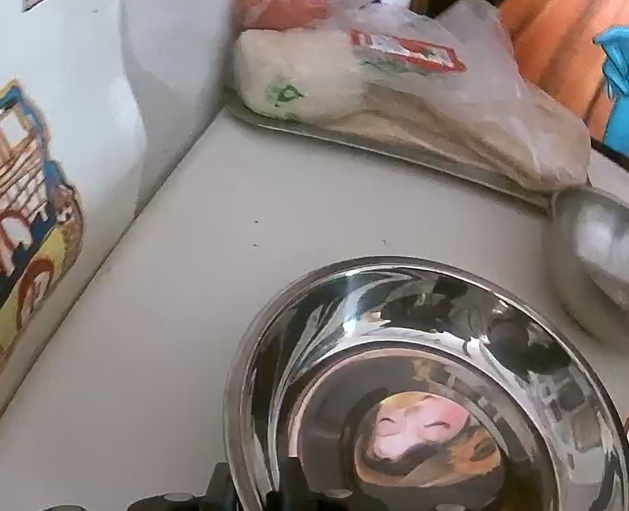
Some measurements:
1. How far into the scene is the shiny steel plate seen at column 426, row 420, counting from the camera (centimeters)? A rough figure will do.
Around 20 cm.
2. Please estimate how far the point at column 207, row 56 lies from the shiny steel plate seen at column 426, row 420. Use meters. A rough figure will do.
Around 0.28 m.
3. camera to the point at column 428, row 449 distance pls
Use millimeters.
Around 193 mm.
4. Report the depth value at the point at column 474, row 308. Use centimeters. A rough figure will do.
Around 21 cm.
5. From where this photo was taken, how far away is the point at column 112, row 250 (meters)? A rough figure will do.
Around 0.26 m.
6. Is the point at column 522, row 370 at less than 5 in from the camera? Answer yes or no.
No.
